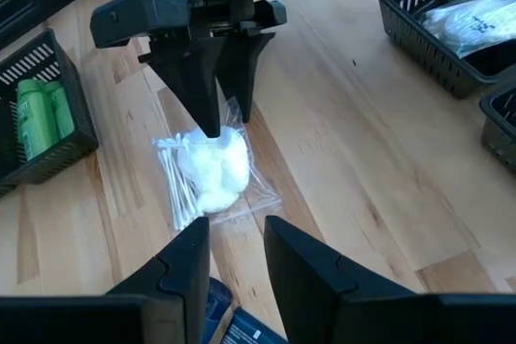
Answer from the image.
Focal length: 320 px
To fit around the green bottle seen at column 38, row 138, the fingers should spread 4 centimeters.
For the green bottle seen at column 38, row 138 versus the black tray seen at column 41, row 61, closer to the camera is the green bottle.
